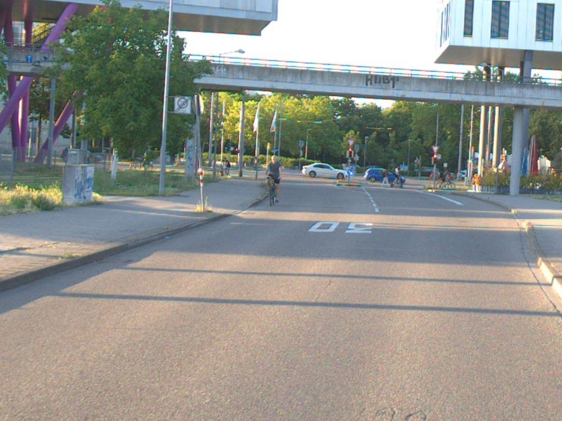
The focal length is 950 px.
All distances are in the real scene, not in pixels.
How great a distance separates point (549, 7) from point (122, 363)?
66680 mm

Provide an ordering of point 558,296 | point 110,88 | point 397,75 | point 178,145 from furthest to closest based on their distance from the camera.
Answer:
1. point 397,75
2. point 178,145
3. point 110,88
4. point 558,296

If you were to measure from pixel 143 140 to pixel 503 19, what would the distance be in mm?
37476

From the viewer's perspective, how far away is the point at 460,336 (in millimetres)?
8913

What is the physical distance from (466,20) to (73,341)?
70543mm

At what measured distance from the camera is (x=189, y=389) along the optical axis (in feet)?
22.5

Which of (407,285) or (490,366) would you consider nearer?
(490,366)

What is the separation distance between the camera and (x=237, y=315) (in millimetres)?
10156

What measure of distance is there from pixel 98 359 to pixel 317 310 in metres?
3.20

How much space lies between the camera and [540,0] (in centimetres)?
6892

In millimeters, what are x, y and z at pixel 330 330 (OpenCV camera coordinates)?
(475, 1100, 9172)

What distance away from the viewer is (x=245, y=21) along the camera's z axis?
7407 cm

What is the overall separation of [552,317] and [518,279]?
3.74 m

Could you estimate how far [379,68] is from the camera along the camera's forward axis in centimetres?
5881

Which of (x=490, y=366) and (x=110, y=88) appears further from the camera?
(x=110, y=88)

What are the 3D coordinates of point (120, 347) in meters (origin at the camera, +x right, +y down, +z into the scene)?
(-1.35, 1.11, 8.34)

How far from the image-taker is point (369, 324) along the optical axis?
958 centimetres

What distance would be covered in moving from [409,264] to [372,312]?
17.4ft

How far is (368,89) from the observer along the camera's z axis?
58.8 m

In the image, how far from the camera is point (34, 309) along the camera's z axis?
34.4 feet

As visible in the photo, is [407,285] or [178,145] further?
[178,145]

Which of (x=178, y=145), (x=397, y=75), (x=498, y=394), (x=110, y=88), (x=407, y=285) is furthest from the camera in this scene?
(x=397, y=75)

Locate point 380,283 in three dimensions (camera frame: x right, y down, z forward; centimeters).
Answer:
(136, 95, 1290)
